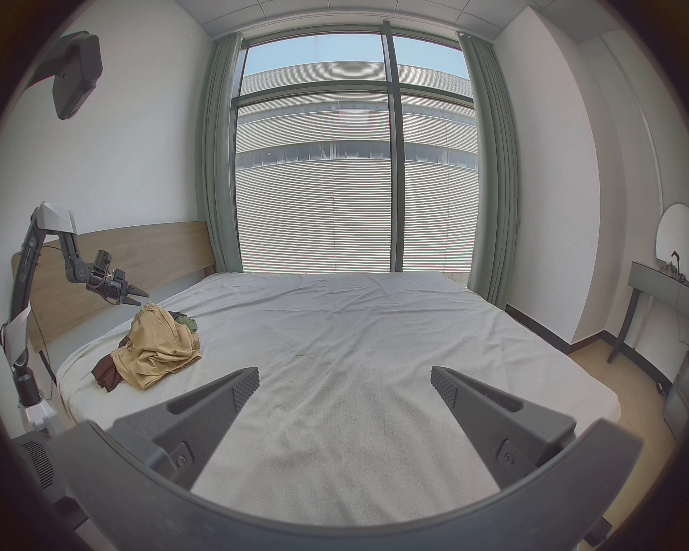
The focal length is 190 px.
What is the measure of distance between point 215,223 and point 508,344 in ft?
6.543

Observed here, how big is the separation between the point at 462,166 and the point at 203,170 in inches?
87.37

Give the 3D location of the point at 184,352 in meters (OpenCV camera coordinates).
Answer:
(-0.506, 0.243, 0.447)

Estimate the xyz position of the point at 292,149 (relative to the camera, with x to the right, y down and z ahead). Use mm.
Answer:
(-439, -1076, 1367)

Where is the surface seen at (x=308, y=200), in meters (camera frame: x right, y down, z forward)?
(-0.296, -0.626, 1.475)

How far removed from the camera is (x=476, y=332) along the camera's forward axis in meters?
0.592

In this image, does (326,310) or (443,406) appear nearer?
(443,406)

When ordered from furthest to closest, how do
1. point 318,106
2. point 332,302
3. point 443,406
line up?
point 318,106 → point 332,302 → point 443,406

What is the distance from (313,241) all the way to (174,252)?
3.580ft

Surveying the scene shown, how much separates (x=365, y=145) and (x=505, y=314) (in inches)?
61.51

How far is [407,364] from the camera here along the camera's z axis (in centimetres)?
47.9

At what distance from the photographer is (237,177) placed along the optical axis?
1.412 meters

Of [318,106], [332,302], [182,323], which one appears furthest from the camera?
[318,106]

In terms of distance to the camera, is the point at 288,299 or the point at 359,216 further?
the point at 359,216

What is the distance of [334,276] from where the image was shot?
4.461ft

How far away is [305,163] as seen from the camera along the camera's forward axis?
139.9cm

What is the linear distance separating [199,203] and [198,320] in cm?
119.9

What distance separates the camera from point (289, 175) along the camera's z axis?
4.663 feet

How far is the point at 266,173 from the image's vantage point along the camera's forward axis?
1411 millimetres

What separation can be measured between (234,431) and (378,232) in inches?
60.77

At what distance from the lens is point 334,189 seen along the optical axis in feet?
4.784

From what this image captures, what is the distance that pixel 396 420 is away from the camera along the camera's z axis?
315mm

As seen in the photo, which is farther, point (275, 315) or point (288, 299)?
point (288, 299)
